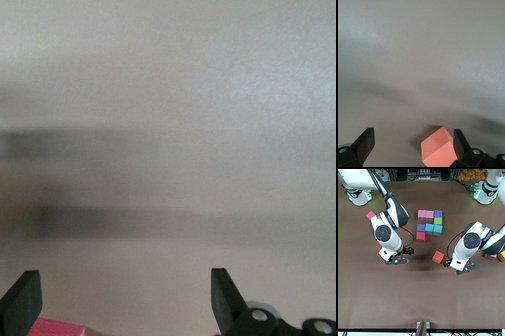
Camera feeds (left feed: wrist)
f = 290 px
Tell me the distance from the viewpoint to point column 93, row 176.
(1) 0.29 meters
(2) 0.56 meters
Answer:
1
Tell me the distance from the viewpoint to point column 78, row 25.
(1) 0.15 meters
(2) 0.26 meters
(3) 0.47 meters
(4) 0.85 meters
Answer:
2
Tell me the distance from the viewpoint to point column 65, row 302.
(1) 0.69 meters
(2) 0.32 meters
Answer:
2
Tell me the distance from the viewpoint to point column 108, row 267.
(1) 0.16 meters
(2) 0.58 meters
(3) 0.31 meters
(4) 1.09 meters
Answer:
3
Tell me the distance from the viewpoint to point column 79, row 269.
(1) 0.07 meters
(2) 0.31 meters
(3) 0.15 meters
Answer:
2
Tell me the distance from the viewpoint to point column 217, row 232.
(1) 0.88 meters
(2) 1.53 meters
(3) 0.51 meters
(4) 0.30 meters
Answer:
4
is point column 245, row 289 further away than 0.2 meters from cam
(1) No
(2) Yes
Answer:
2
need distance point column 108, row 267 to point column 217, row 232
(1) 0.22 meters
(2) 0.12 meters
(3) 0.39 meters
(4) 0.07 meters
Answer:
2
